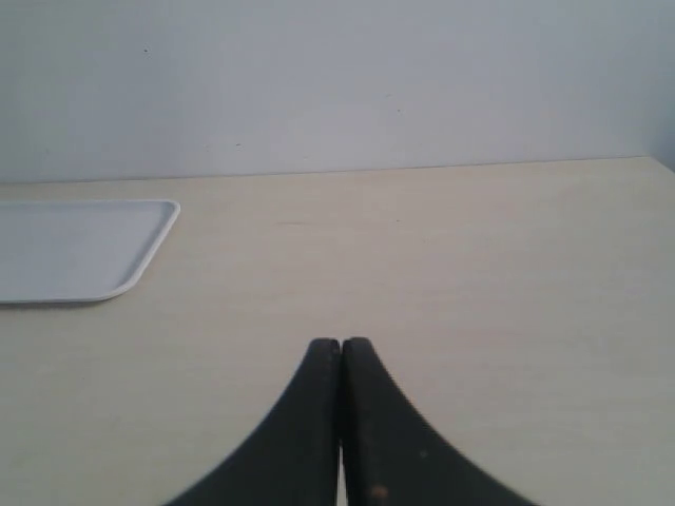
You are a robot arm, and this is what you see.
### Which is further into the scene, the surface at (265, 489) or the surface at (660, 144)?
the surface at (660, 144)

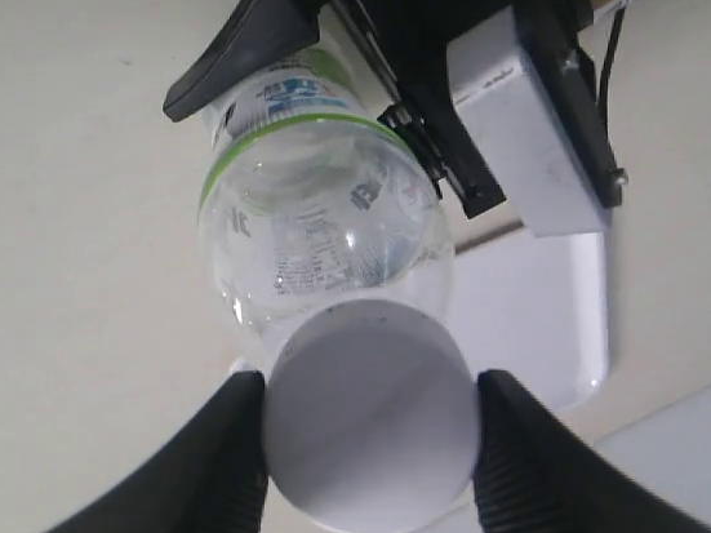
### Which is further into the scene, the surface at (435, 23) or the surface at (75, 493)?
the surface at (75, 493)

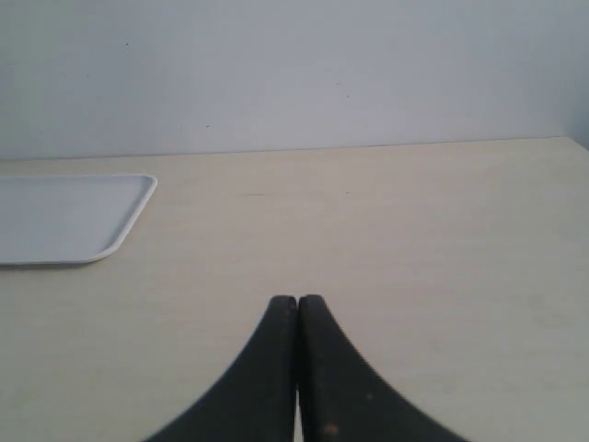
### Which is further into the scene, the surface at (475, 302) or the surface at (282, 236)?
the surface at (282, 236)

